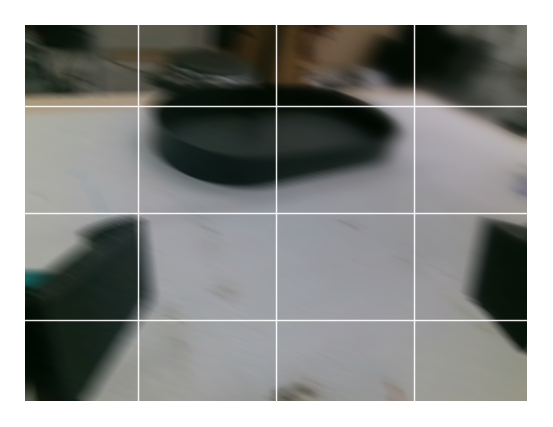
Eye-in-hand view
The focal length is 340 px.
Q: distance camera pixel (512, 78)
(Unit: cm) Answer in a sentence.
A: It's 323.7 centimetres away.
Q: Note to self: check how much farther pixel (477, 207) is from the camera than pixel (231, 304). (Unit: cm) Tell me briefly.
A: Estimated 18.4 centimetres.
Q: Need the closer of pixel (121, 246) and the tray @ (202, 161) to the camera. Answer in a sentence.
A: Pixel (121, 246) sits closer.
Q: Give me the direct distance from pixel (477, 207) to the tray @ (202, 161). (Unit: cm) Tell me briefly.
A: Straight line: 30.9 centimetres.
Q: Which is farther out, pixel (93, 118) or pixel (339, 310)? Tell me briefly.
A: Pixel (93, 118), by depth.
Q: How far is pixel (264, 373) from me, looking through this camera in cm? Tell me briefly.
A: Approximately 17.1 centimetres.
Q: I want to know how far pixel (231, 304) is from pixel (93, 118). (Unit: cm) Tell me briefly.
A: Around 27.3 centimetres, point to point.
